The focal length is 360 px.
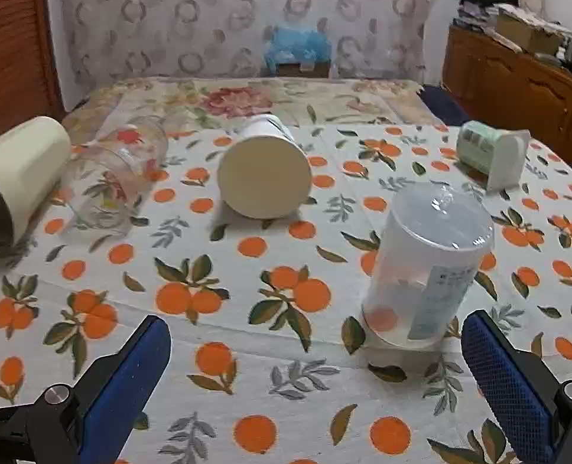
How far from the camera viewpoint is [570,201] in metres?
0.317

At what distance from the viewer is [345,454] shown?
0.152m

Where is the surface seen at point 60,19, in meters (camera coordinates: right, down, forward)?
(-1.397, -1.240, 1.595)

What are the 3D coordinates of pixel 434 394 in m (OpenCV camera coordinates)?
(0.079, 0.091, 0.174)

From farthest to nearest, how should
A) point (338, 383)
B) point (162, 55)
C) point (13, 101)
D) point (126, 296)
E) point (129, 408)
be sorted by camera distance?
point (162, 55) → point (13, 101) → point (126, 296) → point (338, 383) → point (129, 408)

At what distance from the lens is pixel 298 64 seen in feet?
6.024

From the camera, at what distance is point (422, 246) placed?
6.05 inches

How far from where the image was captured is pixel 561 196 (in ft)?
1.057

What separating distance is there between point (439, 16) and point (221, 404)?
7.959 feet

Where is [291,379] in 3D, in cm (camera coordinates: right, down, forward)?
(0.2, 8.0, 18.5)

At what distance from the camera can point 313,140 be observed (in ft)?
1.288

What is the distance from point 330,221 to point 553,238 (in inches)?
8.30

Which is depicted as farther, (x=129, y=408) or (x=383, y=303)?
(x=383, y=303)

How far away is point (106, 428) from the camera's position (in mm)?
69

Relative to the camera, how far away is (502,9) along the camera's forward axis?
1.398 metres

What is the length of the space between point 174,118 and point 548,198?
105.4cm

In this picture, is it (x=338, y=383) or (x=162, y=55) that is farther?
(x=162, y=55)

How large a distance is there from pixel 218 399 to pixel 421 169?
0.290m

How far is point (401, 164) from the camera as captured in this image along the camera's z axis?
358 millimetres

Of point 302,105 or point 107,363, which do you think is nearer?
point 107,363

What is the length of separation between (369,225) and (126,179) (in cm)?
19.2

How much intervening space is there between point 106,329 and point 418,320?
18.5 cm

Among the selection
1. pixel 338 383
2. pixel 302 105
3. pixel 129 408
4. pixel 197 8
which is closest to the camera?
pixel 129 408
